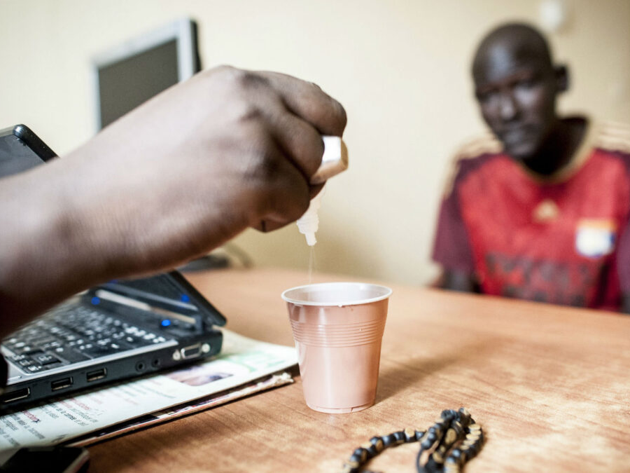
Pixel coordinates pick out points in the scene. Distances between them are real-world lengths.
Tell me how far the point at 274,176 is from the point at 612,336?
59 centimetres

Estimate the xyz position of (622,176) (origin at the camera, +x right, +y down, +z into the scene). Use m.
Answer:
(0.91, -0.18, 1.50)

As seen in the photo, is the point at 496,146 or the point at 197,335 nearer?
the point at 197,335

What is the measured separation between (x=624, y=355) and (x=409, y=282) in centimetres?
135

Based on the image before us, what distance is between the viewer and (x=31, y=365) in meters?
0.53

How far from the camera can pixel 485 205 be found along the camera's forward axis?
5.70 feet

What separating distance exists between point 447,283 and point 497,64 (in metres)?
0.73

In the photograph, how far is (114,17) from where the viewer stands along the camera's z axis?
1.32 metres

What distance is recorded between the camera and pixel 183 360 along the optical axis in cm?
59

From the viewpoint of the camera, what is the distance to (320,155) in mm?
388

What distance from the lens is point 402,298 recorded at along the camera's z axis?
1007mm

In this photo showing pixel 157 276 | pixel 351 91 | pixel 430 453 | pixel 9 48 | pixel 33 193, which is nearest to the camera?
pixel 33 193

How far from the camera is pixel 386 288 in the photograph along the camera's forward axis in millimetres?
498

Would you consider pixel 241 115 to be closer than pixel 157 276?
Yes

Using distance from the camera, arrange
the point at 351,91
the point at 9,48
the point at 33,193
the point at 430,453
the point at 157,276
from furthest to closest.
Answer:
the point at 351,91 → the point at 9,48 → the point at 157,276 → the point at 430,453 → the point at 33,193

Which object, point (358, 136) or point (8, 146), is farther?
point (358, 136)

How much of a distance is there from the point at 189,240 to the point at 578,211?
4.93 ft

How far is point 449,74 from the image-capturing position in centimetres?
205

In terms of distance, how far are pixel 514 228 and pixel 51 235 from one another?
1560 millimetres

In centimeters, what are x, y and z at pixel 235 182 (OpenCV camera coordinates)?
(-5, -4, 34)

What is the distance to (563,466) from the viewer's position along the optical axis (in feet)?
1.19

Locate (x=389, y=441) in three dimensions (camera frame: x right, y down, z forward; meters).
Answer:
(0.06, 0.16, 0.40)

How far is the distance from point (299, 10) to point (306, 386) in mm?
1240
